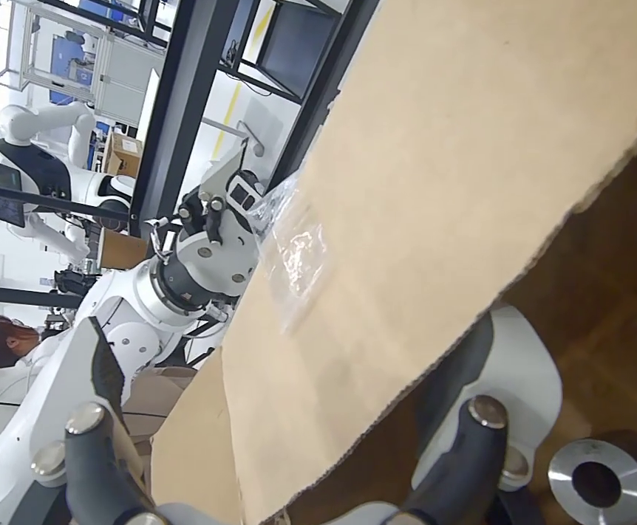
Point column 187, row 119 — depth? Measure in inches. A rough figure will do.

Measured from the camera, point column 187, row 119 is 18 inches away.

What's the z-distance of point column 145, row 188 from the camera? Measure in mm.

From the lens, point column 145, row 188 is about 746 millimetres away.

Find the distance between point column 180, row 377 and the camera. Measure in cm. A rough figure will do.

Point column 180, row 377 appears at a camera distance of 78 centimetres.

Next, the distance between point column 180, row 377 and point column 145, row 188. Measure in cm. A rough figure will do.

The actual distance between point column 180, row 377 and point column 145, row 188 is close to 43 centimetres.

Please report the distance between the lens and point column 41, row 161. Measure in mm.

Looking through the camera, point column 41, row 161 is about 1165 millimetres away.

